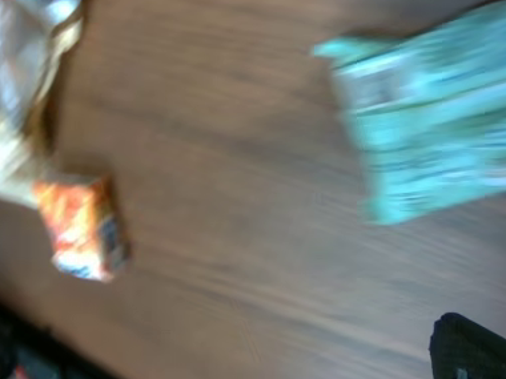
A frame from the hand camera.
### Looking at this wrist-camera photo, should the end effector go up or down to be pointed right at the pale teal crinkly printed wrapper? Answer in a sentence.
In the wrist camera image, pointing straight at the pale teal crinkly printed wrapper requires the gripper to move up.

### Please say if the pale teal crinkly printed wrapper is on the left or right of the tool. Answer in a sentence.
The side of the gripper that the pale teal crinkly printed wrapper is on is the right.

### Give me the depth of the pale teal crinkly printed wrapper. (in cm) Answer in a sentence.
The depth of the pale teal crinkly printed wrapper is 13.5 centimetres.

